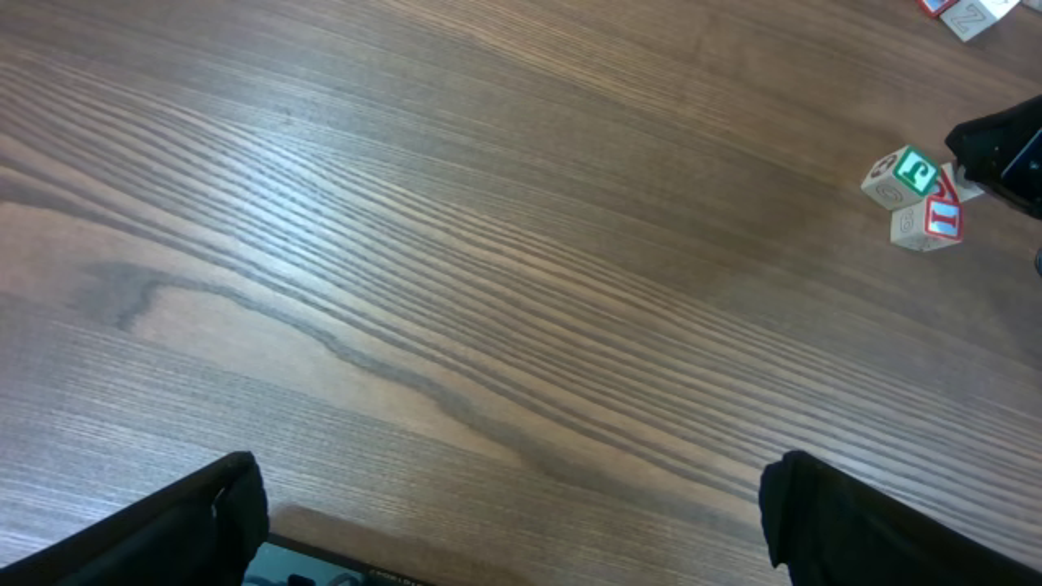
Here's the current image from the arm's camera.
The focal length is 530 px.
How wide does the hand have to open to take the green-faced cube seen at column 899, row 184? (in cm) -> 4.0 cm
